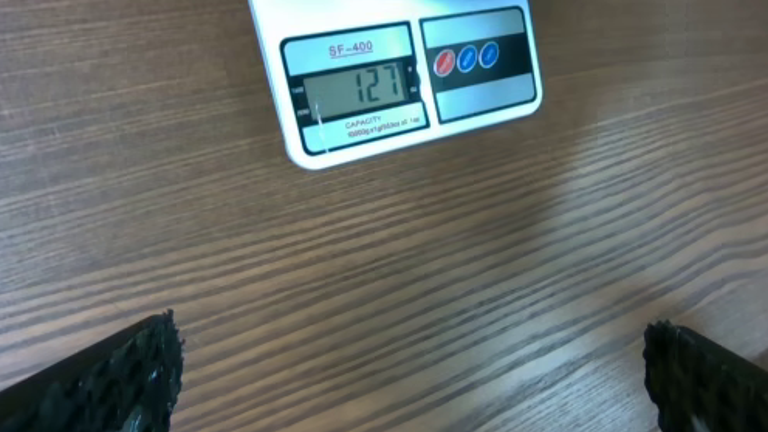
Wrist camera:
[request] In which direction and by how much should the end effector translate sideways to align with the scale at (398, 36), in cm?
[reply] 1.4 cm to the left, approximately.
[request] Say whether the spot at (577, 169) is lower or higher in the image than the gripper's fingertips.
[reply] The spot at (577, 169) is higher in the image.
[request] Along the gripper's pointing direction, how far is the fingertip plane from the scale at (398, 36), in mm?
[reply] 186 mm more.
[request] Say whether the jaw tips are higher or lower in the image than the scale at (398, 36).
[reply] The jaw tips are lower in the image.
